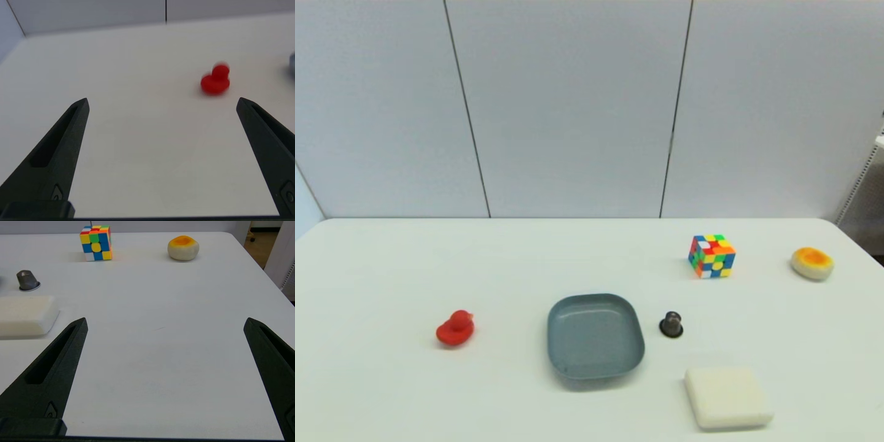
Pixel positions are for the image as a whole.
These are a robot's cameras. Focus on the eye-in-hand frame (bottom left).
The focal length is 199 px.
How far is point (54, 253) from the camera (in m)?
0.506
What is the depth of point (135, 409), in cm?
24.1
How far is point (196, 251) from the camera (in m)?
0.445
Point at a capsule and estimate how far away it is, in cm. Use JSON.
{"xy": [27, 280], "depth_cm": 38.6}
